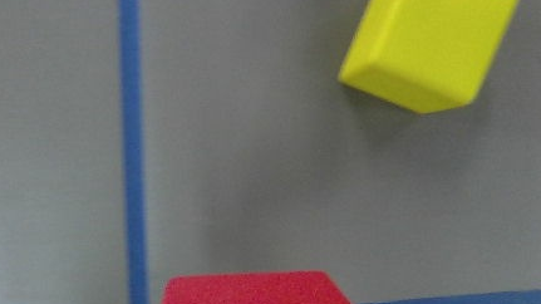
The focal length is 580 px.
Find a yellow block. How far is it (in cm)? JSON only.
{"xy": [437, 19], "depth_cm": 24.2}
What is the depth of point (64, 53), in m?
0.281
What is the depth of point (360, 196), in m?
0.307
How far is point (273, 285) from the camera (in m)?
0.164
